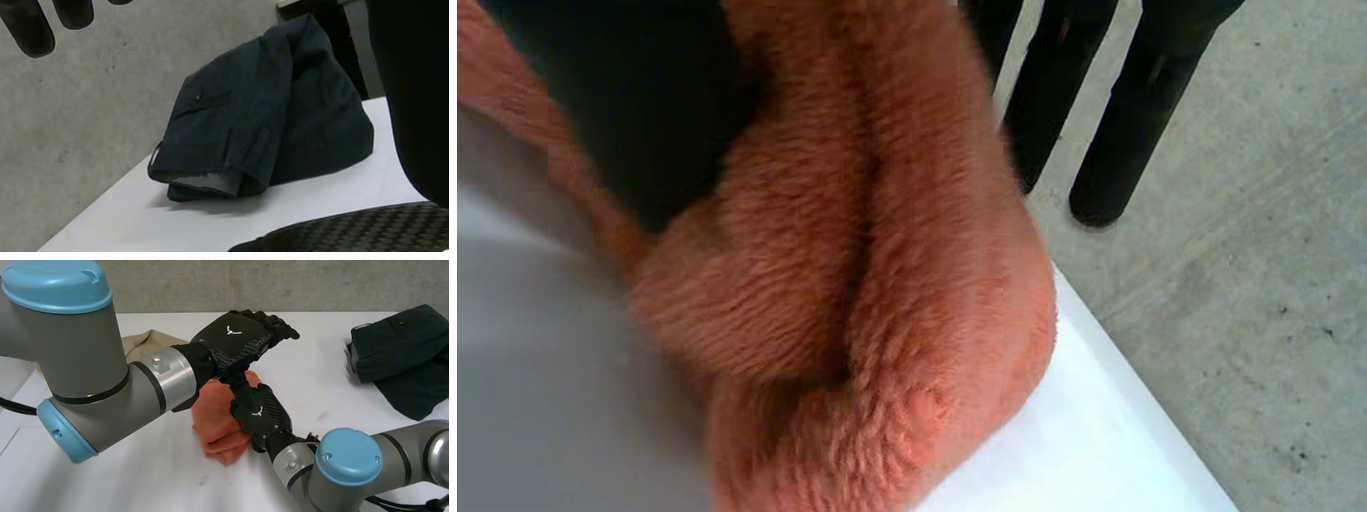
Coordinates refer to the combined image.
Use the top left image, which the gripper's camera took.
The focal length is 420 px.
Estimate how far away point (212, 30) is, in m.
1.267
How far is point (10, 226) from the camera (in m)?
0.676
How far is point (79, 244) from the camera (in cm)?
64.5
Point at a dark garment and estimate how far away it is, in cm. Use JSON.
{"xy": [264, 119], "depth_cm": 50.0}
